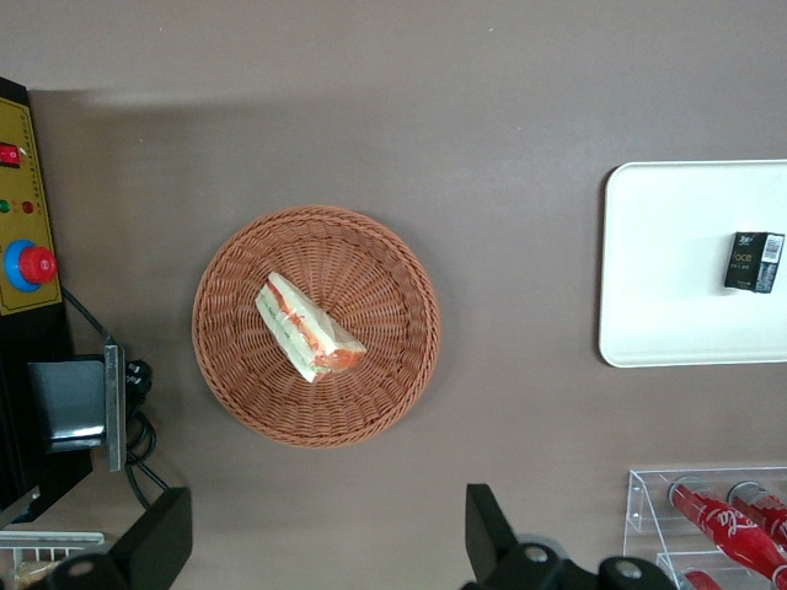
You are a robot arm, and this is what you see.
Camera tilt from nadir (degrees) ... 8
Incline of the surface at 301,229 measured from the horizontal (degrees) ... 59
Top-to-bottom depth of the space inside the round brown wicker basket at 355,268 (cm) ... 4.5
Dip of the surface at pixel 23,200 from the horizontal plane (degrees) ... 87
